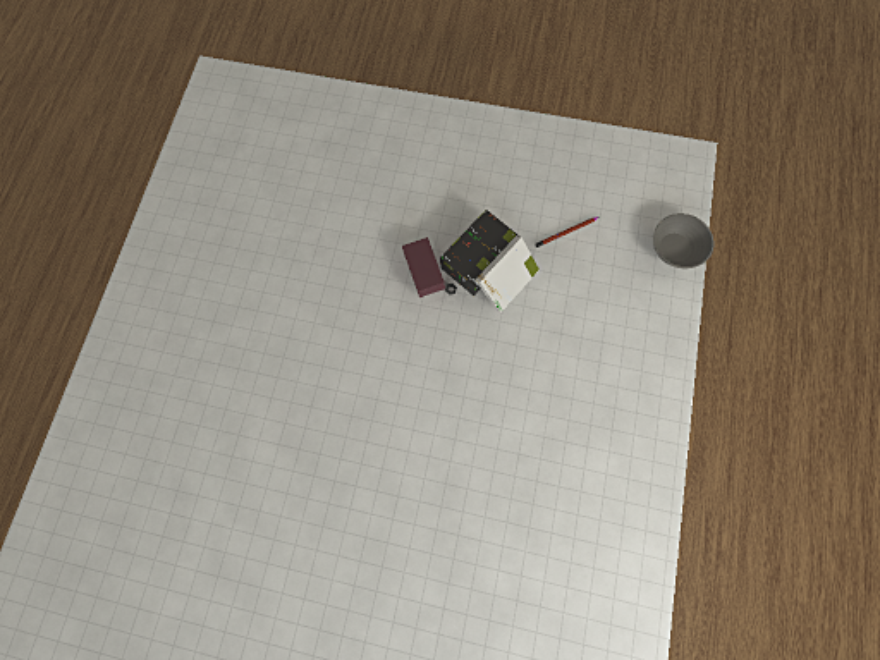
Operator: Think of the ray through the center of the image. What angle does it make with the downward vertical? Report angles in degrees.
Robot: ~13°
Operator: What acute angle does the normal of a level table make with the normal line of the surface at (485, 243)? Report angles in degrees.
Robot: ~0°
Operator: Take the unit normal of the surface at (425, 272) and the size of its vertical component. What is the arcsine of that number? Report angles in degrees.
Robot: ~90°
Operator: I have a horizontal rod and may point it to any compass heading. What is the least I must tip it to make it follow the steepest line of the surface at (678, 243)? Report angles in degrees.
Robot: ~2°
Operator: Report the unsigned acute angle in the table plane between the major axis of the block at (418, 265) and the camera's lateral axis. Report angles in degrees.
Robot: ~71°
